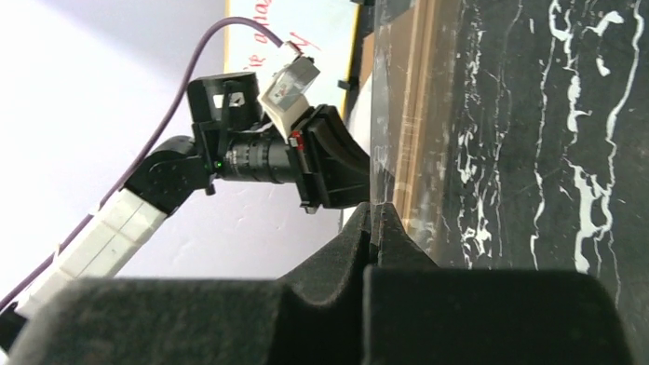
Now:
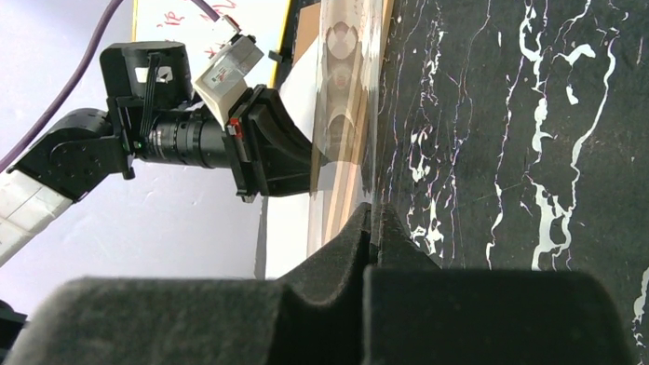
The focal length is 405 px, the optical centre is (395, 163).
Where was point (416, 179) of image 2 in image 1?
[465, 180]
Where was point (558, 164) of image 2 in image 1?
[594, 141]
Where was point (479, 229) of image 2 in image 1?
[522, 222]
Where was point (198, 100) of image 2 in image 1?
[267, 120]
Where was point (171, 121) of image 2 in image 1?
[245, 142]
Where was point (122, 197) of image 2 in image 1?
[217, 223]
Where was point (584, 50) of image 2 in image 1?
[611, 18]
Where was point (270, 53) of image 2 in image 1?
[339, 82]
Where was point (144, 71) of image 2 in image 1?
[220, 97]
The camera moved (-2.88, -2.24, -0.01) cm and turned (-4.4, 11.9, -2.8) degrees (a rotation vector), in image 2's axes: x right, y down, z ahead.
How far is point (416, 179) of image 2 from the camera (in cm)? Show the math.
In image 1: (465, 180)
Lens distortion: small
With the camera's turn undone = (465, 180) rotated by (4.4, -11.9, 2.8) degrees = (380, 150)
Shift in x = 380 - 416 = -36 px
Pixels from centre = 380 - 395 = -15 px
Depth = (focal length · move right - pixels from centre · move ahead) / shift = (405 · (-2.88) - (-15) · (-0.01)) / (-36) = (-1166.4 - 0.15) / (-36) = -1166.55 / (-36) = 32.4 cm
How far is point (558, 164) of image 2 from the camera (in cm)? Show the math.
In image 1: (594, 141)
Lens distortion: small
With the camera's turn undone = (594, 141) rotated by (4.4, -11.9, 2.8) degrees = (500, 119)
Shift in x = 500 - 558 = -58 px
Pixels from centre = 500 - 395 = 105 px
Depth = (focal length · move right - pixels from centre · move ahead) / shift = (405 · (-2.88) - 105 · (-0.01)) / (-58) = (-1166.4 - (-1.05)) / (-58) = -1165.35 / (-58) = 20.1 cm
